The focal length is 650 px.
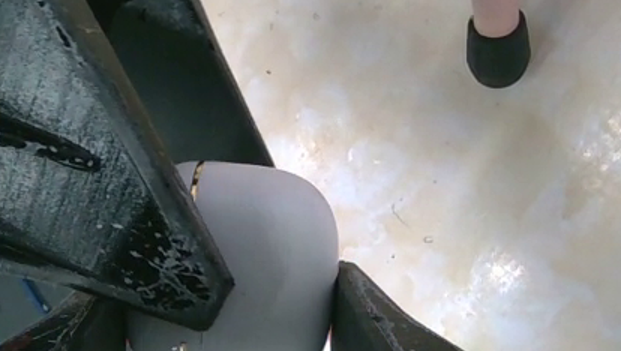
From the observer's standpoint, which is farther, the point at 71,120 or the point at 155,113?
the point at 155,113

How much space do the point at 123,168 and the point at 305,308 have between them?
4.5cm

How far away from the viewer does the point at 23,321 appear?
38.4 cm

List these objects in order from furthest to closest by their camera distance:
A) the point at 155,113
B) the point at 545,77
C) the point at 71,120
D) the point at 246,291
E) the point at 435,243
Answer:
the point at 435,243
the point at 545,77
the point at 155,113
the point at 246,291
the point at 71,120

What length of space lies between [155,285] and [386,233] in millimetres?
155

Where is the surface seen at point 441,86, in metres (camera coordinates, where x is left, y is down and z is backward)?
(-0.048, -0.033, -0.245)

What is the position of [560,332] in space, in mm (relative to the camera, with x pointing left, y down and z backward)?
(-83, 53, -224)

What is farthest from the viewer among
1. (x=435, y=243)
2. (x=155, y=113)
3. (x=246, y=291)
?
(x=435, y=243)

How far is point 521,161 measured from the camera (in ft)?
0.755

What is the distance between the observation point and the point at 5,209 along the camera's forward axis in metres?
0.108

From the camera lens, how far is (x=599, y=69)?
0.217 m

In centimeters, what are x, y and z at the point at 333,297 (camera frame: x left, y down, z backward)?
(-0.4, 2.5, -13.4)

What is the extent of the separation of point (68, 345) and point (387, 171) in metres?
0.179

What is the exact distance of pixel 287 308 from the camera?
0.409ft

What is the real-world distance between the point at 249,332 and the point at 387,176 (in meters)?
0.142

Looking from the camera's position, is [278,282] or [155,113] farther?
[155,113]

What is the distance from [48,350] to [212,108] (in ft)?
0.297

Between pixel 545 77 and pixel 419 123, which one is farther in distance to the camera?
pixel 419 123

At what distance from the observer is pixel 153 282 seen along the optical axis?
114 millimetres

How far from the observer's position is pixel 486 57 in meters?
0.214

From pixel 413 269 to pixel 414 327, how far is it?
14.8 cm

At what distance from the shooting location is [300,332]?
12.7 cm

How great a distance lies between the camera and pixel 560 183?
0.223m
